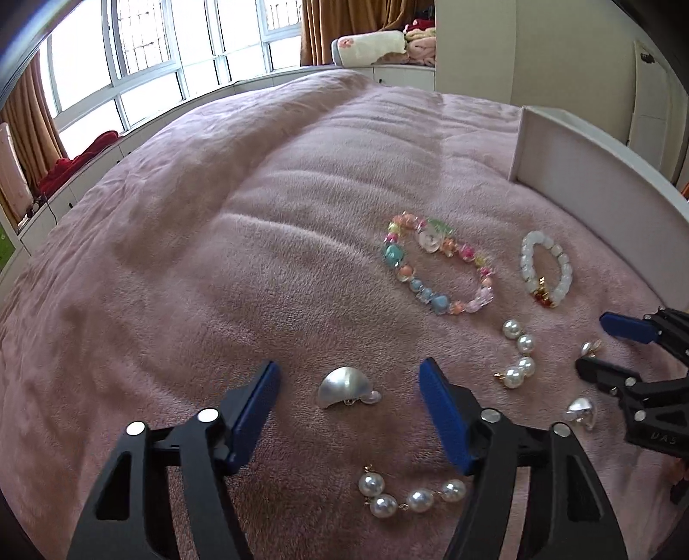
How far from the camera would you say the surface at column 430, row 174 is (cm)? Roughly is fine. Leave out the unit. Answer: 23
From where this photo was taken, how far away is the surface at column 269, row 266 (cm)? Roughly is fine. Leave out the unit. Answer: 15
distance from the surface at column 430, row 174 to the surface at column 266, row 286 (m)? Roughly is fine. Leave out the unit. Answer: 0.19
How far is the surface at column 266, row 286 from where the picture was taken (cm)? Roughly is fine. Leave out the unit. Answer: 14
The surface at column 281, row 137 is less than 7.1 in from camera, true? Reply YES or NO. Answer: NO
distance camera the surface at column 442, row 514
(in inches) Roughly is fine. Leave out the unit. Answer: 3
